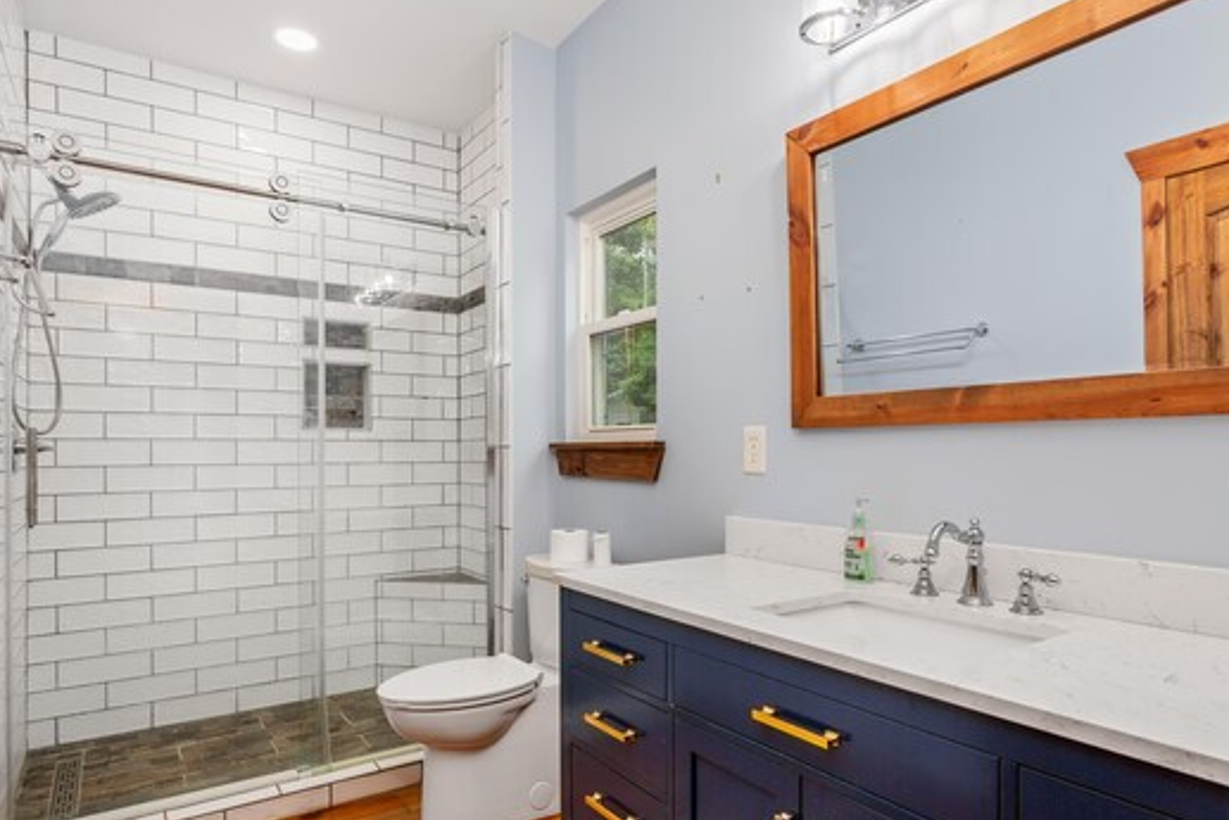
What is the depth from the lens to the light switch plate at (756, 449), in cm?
198.8
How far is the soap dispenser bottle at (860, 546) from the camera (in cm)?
160.7
